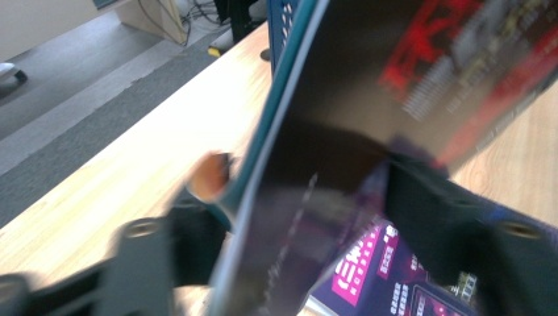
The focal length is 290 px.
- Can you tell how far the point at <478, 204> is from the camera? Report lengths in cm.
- I'd estimate 6.5 cm.
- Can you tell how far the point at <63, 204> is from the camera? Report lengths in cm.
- I'd estimate 35.6 cm.
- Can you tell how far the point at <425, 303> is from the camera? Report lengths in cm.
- I'd estimate 24.5 cm.
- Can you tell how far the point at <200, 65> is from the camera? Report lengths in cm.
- I'd estimate 155.7 cm.
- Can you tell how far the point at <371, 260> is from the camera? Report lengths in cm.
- I'd estimate 26.9 cm.
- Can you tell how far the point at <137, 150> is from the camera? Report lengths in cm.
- I'd estimate 40.7 cm.
